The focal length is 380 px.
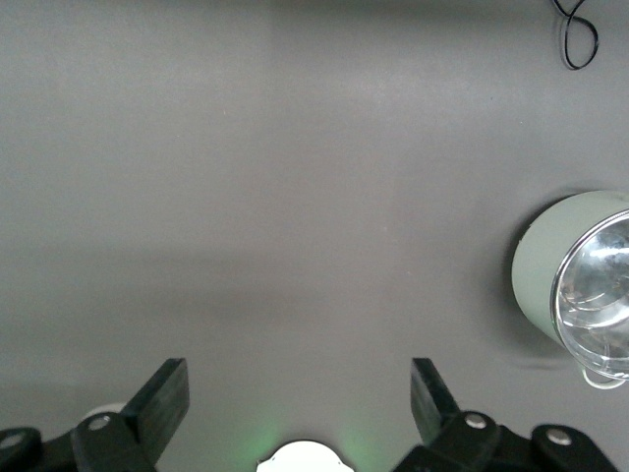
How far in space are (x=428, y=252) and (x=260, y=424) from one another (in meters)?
0.44

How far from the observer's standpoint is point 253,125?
58.0 cm

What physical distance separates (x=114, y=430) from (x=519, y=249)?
61.5 cm

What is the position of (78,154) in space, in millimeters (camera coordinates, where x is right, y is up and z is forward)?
(-376, 130, 593)

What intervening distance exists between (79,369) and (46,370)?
6.0cm

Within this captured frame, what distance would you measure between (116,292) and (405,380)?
525 millimetres

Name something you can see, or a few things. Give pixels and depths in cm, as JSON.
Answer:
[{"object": "pale green pot", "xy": [575, 285], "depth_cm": 59.9}]

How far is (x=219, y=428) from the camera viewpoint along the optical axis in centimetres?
70.3

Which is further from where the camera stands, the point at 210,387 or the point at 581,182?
the point at 210,387

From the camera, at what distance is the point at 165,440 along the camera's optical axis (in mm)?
132

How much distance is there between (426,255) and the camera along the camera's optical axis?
623 millimetres

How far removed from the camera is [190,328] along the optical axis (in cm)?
65.8

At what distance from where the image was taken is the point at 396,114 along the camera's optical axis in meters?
0.57

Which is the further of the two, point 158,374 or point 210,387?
point 210,387

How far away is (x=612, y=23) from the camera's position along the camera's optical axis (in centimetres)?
54.0

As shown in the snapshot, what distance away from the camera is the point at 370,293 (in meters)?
0.64

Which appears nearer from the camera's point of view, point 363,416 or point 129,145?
point 129,145

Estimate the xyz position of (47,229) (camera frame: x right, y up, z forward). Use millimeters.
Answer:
(-444, 13, 621)
